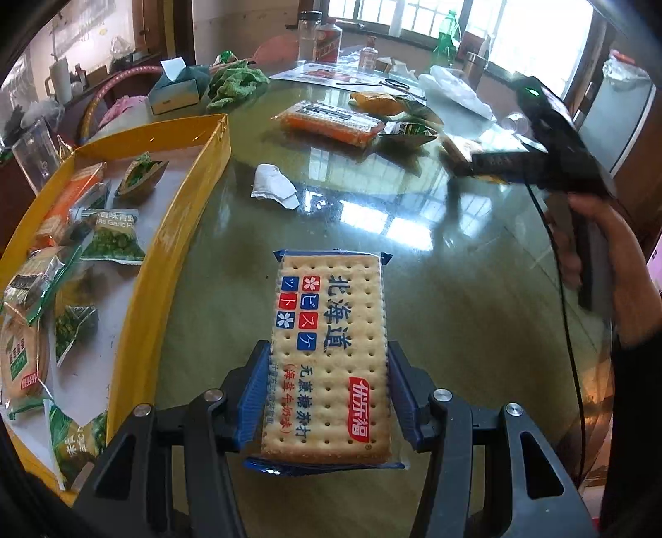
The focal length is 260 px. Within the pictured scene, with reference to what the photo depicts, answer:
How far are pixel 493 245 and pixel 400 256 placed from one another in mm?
124

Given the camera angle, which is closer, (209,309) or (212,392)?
(212,392)

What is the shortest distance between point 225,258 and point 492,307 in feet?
0.770

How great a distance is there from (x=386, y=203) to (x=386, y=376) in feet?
0.607

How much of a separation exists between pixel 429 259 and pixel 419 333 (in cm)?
7.2

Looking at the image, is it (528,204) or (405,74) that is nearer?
(528,204)

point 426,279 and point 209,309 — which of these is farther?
point 426,279

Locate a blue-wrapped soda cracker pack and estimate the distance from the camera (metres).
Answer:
(329, 356), 0.107 metres

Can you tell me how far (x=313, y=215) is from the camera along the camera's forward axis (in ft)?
0.730

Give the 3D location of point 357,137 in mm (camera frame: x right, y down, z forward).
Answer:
(31, -149, 236)

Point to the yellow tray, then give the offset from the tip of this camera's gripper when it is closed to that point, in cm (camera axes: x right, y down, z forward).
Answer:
(185, 207), offset (-8.9, -8.0, 0.7)

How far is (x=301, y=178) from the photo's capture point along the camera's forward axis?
8.94 inches

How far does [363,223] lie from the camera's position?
225mm

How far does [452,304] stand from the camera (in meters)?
0.194

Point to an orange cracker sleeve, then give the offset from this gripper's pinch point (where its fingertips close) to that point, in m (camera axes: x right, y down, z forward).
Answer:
(331,122), offset (0.004, -0.205, 0.109)

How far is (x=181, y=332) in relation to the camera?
0.512 ft

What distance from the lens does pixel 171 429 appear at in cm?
6.0

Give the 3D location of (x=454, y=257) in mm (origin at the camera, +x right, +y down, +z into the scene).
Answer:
(120, -21, 220)

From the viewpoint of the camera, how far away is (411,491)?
117 millimetres

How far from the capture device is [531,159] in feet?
0.472
